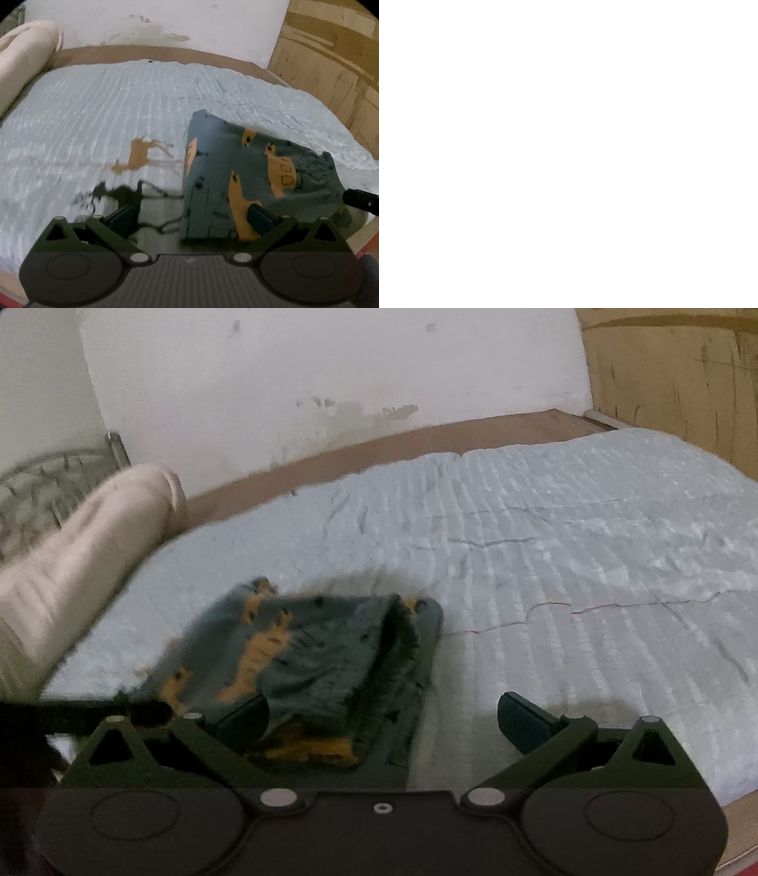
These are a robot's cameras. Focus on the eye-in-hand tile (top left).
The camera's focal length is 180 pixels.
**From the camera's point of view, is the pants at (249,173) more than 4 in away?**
Yes.

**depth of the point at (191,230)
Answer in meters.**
Maybe 0.132 m.

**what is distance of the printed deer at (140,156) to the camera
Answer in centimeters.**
Roughly 21.3 cm.

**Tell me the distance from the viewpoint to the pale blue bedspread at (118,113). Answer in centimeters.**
The depth is 28.1 cm.

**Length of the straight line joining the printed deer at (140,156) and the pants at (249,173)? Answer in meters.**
About 0.131 m apart.

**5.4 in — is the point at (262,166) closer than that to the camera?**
No.

